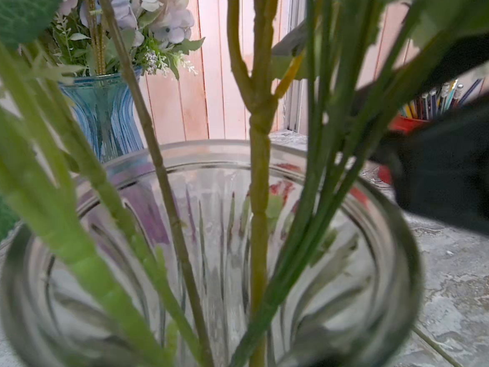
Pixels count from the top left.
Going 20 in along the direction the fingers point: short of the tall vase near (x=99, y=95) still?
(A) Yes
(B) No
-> B
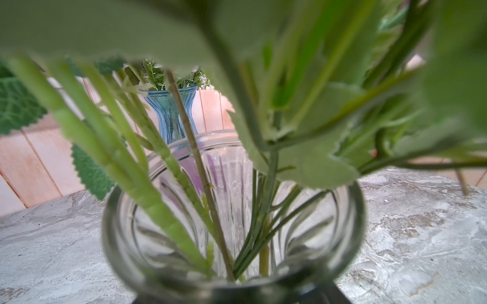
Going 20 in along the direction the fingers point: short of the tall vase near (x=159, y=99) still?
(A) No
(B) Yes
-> A
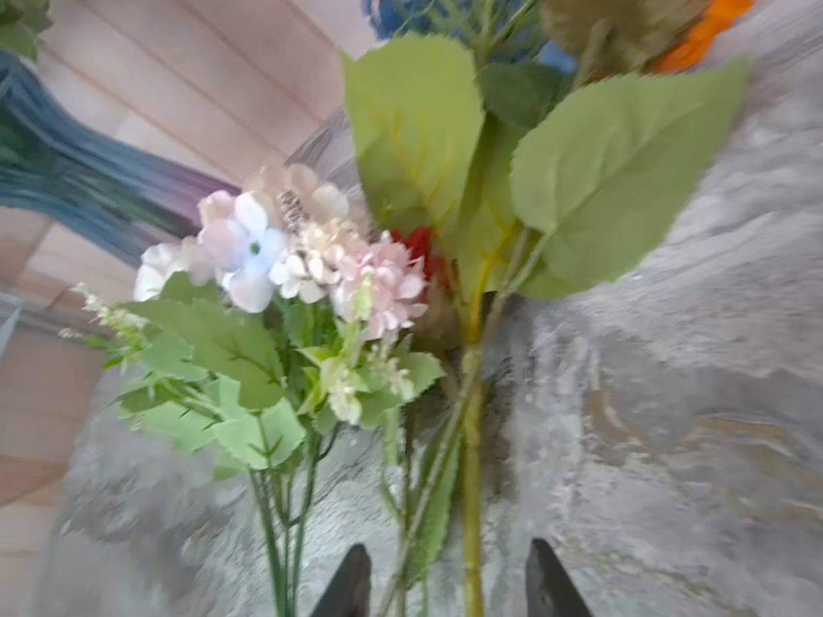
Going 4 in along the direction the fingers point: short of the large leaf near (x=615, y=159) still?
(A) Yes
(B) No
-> A
